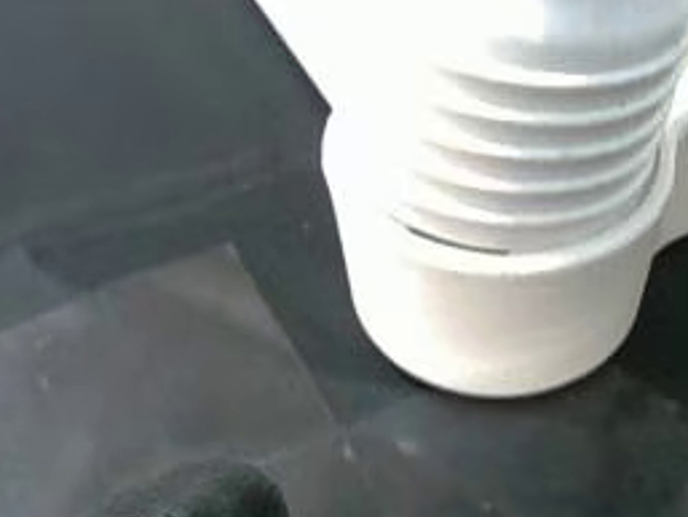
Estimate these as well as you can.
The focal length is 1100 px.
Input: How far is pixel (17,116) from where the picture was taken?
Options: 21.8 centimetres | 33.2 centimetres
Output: 21.8 centimetres
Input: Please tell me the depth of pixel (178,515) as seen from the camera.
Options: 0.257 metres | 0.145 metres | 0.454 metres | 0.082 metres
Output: 0.082 metres
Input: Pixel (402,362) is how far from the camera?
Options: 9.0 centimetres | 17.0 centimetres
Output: 17.0 centimetres
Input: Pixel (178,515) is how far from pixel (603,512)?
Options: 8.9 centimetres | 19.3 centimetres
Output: 8.9 centimetres
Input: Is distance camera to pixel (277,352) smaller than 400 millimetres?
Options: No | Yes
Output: Yes
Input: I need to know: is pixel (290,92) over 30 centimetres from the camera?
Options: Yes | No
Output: No
